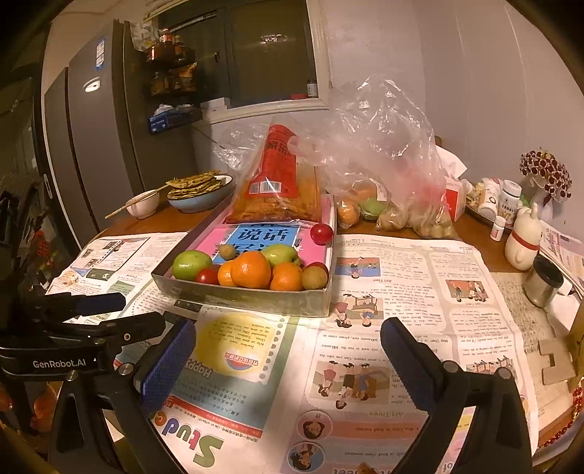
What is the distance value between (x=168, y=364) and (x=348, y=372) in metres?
0.153

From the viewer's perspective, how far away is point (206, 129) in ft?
4.061

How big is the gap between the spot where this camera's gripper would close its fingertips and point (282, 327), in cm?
10.2

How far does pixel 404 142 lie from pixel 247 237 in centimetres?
29.0

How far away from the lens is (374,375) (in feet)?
0.548

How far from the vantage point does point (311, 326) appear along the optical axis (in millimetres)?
221

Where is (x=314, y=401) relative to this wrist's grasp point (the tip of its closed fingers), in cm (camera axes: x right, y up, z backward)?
(1.9, -8.4, -2.5)

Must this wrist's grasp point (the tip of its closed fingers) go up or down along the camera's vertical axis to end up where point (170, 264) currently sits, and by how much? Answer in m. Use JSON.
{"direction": "up", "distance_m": 0.022}

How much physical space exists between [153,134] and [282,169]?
0.974 metres

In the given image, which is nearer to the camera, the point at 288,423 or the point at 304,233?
the point at 288,423

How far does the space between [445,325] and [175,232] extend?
1.642ft

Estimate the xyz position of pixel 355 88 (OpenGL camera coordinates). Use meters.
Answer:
(0.110, 0.281, -0.288)

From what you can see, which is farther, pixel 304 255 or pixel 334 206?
pixel 334 206

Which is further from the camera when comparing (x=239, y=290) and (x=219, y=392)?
(x=239, y=290)

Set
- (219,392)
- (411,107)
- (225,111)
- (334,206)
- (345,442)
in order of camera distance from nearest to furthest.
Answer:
(345,442), (219,392), (411,107), (334,206), (225,111)

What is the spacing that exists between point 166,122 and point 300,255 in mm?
1018

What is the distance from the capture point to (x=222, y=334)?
22.1 centimetres

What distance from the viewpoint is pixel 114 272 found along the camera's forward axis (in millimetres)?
325

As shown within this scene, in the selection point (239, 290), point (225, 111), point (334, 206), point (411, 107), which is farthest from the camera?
point (225, 111)

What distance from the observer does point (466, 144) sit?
33.88 inches

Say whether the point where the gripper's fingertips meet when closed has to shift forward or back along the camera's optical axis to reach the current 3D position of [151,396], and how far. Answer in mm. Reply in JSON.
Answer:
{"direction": "back", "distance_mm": 71}

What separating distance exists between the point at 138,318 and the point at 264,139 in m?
0.437

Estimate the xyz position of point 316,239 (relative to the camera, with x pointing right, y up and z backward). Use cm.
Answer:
(3.8, 2.2, -31.9)

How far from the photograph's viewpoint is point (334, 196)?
1.257ft

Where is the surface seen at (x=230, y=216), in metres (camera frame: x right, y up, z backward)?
(-0.114, 0.074, -0.416)

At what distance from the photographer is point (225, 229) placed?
1.312 feet

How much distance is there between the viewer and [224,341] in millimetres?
212
